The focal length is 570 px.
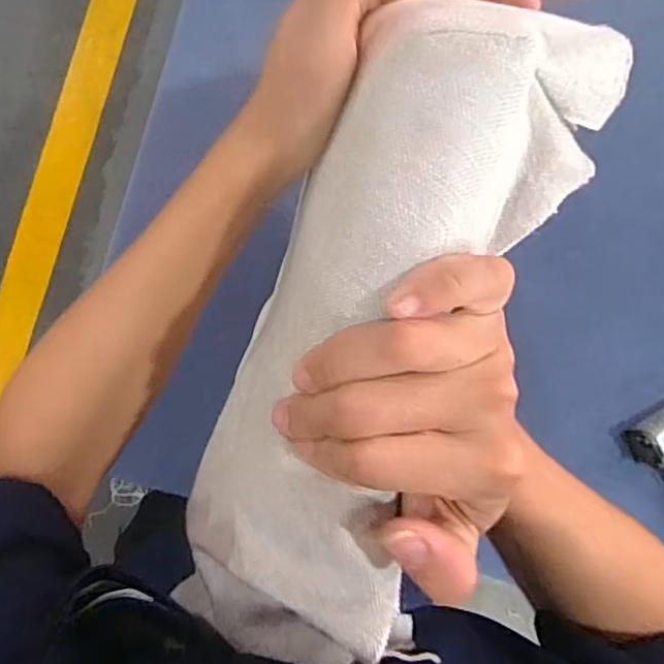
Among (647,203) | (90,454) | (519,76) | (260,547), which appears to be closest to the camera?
(519,76)

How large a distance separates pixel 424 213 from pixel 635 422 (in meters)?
0.685

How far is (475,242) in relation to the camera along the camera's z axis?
218 millimetres

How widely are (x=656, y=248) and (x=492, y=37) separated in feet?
2.836

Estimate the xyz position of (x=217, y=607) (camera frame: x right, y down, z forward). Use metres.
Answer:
(-0.055, 0.125, 0.273)

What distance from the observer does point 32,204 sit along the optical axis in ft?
4.269

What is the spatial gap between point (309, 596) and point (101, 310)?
0.164 metres

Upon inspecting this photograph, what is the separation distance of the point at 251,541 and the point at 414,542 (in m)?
0.080

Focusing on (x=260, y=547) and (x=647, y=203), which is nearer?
(x=260, y=547)

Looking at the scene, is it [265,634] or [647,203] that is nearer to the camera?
[265,634]

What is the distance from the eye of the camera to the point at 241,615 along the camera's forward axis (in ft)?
0.885

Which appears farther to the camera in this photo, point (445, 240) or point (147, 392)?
point (147, 392)

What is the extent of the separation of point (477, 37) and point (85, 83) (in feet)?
4.615

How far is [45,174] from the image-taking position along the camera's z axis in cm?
130.7

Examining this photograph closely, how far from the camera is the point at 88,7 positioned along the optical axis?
52.66 inches

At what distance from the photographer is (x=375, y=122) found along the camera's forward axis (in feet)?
0.657

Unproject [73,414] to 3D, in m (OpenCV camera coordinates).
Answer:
(-0.137, 0.043, 0.291)

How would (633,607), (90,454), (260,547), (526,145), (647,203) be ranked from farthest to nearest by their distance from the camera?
(647,203)
(633,607)
(90,454)
(260,547)
(526,145)

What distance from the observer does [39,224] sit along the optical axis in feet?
4.323

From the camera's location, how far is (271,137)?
23.5 cm

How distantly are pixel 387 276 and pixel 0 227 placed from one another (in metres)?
1.361

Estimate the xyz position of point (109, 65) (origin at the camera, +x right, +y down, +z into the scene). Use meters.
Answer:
(-0.556, -0.670, 1.312)

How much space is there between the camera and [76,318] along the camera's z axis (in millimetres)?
289
